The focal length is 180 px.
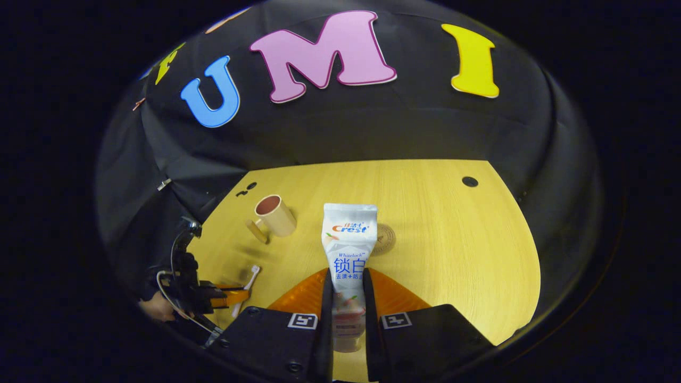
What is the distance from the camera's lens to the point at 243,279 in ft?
1.10

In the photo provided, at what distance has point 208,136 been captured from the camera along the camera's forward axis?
1.859ft

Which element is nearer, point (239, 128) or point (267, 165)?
point (239, 128)

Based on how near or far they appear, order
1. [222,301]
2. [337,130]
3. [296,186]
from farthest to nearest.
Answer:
[296,186], [337,130], [222,301]

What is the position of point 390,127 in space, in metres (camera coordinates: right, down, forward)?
(0.148, -0.238, 0.471)

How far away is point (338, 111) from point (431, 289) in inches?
21.81

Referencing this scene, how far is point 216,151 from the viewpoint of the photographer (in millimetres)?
633

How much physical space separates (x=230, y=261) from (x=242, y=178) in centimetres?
53.8

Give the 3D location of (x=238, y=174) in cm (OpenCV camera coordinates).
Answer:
(-54.3, -13.2, 77.6)

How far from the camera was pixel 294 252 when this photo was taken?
384mm

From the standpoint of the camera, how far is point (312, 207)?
0.50 m

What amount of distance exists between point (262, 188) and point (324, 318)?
678 millimetres

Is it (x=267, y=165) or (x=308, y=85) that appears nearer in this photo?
(x=308, y=85)

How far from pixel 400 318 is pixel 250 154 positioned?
0.80m

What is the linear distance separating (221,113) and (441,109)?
2.425ft

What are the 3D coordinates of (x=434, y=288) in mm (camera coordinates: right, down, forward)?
(173, 195, 242)

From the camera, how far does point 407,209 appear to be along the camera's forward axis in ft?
1.35

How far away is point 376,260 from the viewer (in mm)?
325

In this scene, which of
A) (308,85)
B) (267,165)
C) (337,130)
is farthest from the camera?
(267,165)

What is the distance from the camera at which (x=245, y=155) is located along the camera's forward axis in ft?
2.21

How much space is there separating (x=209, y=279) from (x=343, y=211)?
51.8 cm

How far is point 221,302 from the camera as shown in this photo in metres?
0.20

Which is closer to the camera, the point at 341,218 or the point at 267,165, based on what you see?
the point at 341,218
